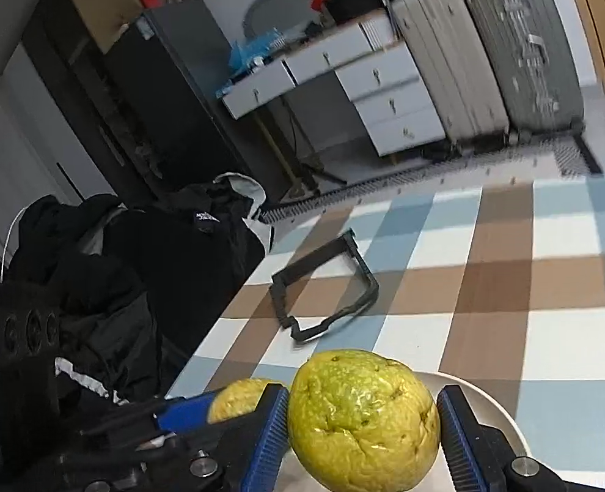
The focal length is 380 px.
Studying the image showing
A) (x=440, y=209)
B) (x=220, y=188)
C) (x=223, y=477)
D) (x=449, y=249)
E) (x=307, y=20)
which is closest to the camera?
(x=223, y=477)

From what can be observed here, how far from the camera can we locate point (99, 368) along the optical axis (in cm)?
63.7

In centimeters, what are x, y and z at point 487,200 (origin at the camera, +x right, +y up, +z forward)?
(21.3, 5.9, 40.0)

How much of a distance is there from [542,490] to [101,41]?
8.973ft

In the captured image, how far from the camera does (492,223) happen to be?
1.190 feet

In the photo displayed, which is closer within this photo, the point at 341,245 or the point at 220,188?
the point at 341,245

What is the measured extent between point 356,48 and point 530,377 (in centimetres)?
160.7

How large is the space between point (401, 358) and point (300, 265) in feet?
0.68

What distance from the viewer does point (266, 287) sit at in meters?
0.51

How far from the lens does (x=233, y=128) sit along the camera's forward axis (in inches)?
80.23

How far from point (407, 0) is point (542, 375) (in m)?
1.54

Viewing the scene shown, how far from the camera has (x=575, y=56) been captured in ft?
4.62

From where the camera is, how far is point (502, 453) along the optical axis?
0.07 meters

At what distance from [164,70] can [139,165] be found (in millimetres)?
928

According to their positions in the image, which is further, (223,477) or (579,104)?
(579,104)

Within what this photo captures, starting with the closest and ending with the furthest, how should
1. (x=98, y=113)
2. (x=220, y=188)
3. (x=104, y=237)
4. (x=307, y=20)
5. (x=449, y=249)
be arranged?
(x=449, y=249) < (x=104, y=237) < (x=220, y=188) < (x=307, y=20) < (x=98, y=113)

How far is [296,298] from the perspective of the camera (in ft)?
1.45

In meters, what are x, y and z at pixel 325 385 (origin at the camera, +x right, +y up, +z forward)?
(0.006, -0.042, 0.107)

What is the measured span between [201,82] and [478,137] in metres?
1.45

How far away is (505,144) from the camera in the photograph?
4.746 feet

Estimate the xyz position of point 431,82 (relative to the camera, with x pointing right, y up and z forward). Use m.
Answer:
(0.516, 0.719, 1.441)

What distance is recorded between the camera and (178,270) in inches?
29.86

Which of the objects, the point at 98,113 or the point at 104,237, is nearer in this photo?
the point at 104,237
